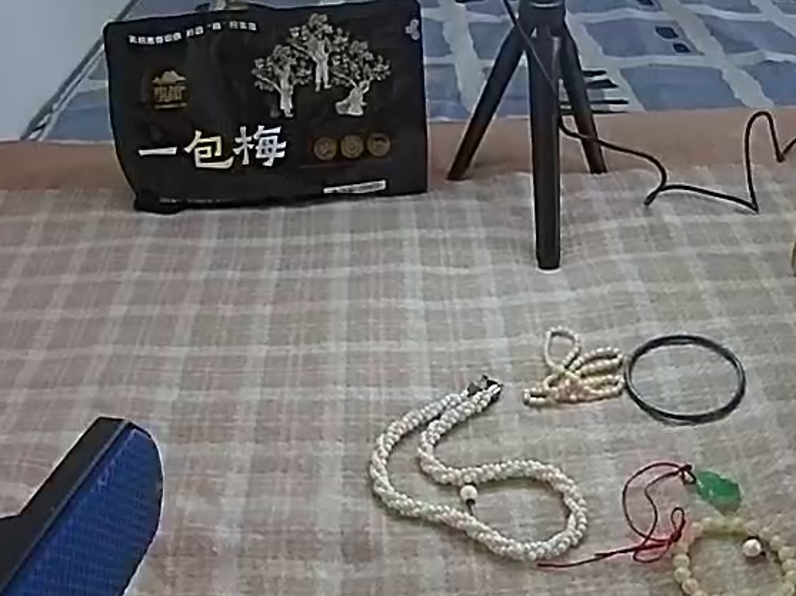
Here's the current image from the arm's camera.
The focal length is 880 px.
1. For the black printed bag near (272,125) to come late in a sideways sweep across the picture, which side should the sweep start on, right or left?
right
2. Imagine wiping the image blank with a sideways stroke beginning at the right border. Does the black printed bag near (272,125) vanish ahead of the centre point?
no
